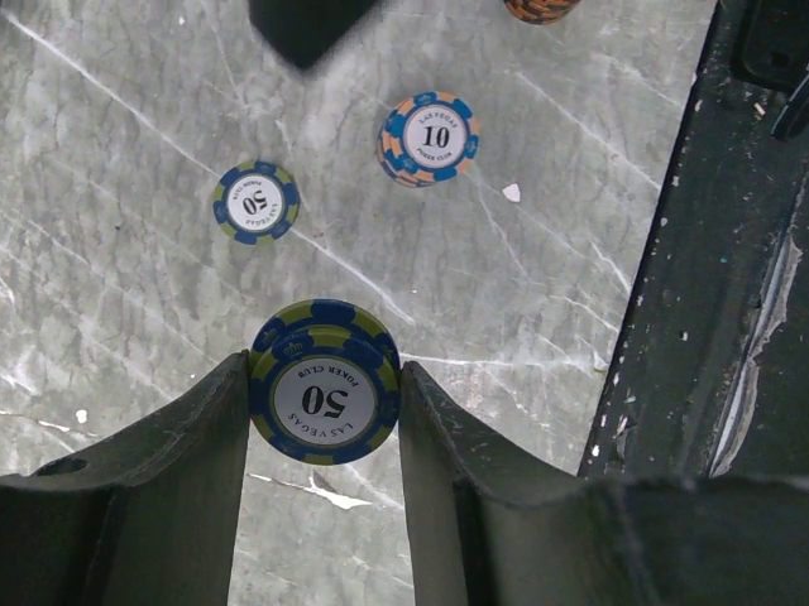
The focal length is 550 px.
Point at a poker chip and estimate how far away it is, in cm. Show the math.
Pixel: (253, 196)
Endpoints: (226, 232), (286, 172)
Span in the image = sqrt((286 - 226)^2 + (232 - 172)^2) = 85 px
Physical span: about 4.1 cm
Distance from the camera = focal length * physical span / span in the image = 550 * 4.1 / 85 = 26.5 cm
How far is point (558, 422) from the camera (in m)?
0.281
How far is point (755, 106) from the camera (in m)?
0.268
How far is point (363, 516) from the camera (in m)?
0.283
